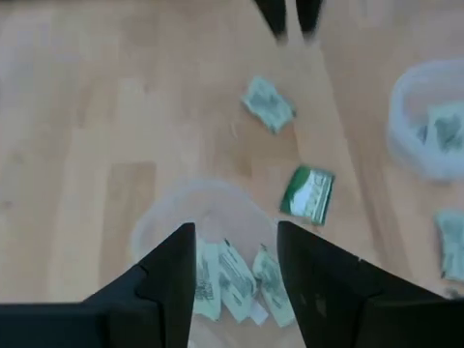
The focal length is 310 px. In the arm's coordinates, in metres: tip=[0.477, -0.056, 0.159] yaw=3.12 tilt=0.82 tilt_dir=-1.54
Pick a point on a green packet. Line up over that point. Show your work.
Green packet: at (304, 203)
Going straight down, the gripper lands at: (230, 291)
Gap right in the picture ~ 0.068 m
Gap up in the picture ~ 0.072 m
Picture right, in the arm's axes = (cos(yaw), sin(yaw)) = (cos(3.12), sin(3.12)) = (-1.000, 0.022)
Picture up, in the arm's axes = (-sin(yaw), cos(yaw)) = (-0.022, -1.000)
Move = gap right * picture right + gap up * picture up = 0.068 * (-1.000, 0.022) + 0.072 * (-0.022, -1.000) = (-0.070, -0.071) m
New position = tip + move = (0.477, -0.056) + (-0.070, -0.071) = (0.407, -0.127) m
Distance to move = sqrt((-0.070)**2 + (-0.071)**2) = 0.100 m
Lined up to begin with (within 0.02 m)? 0.100 >= 0.02, so no
